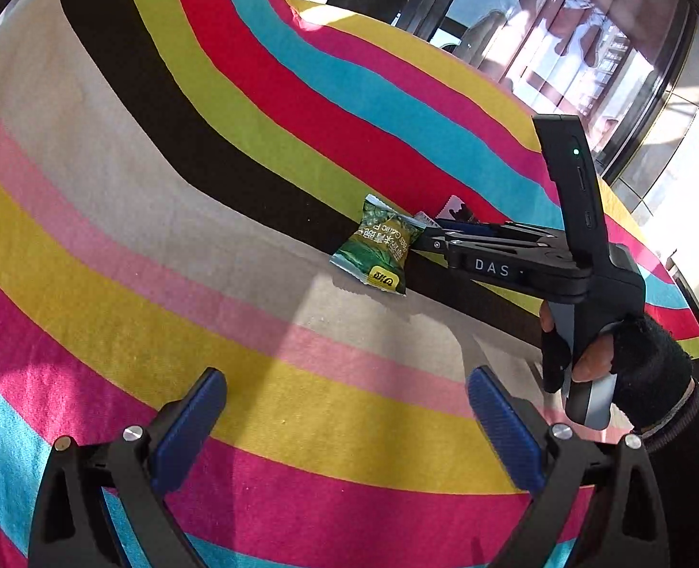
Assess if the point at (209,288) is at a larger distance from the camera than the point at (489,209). No
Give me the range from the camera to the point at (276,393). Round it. Approximately 12 cm
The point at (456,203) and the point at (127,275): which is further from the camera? The point at (456,203)
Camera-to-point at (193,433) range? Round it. Approximately 8 cm
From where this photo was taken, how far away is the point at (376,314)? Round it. Approximately 17 cm
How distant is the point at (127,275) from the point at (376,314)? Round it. Approximately 14 cm
